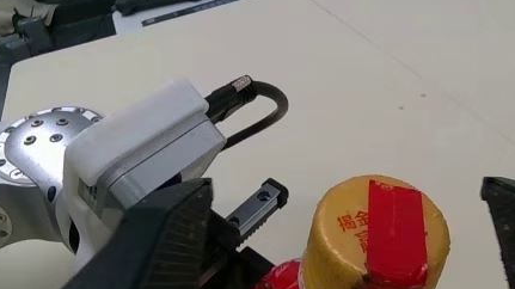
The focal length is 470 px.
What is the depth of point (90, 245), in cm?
17.6
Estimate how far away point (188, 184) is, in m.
0.096
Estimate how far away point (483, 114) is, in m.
0.399
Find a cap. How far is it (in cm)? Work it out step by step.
Position in the image: (378, 247)
Edges: (309, 235), (438, 279)
Size in the image = √((438 − 309)² + (279 − 235)²) = 136 px
Physical size ≈ 2.8 cm
Depth = focal length × physical size / size in the image = 470 × 2.8 / 136 = 9.7 cm
